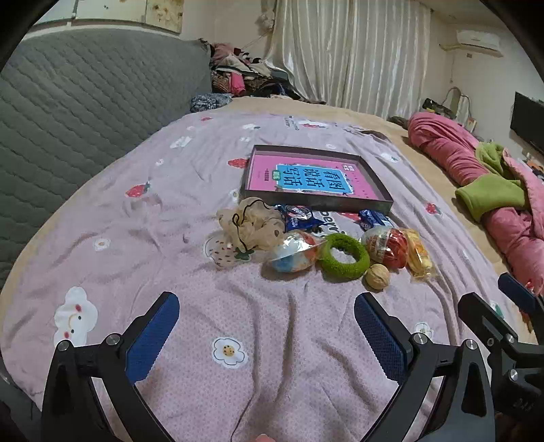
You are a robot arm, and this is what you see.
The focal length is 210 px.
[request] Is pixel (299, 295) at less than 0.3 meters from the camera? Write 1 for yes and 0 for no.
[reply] 1
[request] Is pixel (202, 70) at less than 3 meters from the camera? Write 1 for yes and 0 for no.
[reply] 1
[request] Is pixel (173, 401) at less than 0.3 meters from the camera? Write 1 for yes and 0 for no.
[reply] 1
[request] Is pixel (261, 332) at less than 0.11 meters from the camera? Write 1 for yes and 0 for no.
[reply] 0
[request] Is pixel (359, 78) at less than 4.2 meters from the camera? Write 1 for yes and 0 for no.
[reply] 1
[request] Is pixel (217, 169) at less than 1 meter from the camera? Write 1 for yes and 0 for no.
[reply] 1
